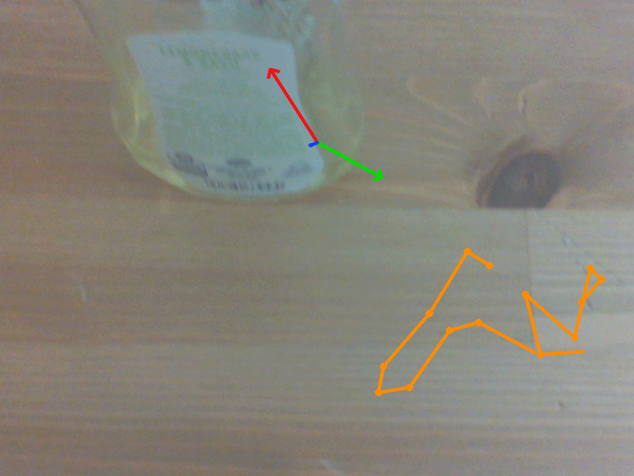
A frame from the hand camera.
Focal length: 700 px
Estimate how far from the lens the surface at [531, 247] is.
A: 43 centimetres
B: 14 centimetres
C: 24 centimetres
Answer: C
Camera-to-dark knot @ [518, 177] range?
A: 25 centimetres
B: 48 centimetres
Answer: A
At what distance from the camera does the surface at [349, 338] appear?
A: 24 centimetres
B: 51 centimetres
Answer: A
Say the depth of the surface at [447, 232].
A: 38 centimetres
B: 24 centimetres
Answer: B
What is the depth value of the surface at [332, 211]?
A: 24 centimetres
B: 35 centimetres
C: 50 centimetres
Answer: A
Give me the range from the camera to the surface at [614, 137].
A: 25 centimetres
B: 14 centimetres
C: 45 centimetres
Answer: A
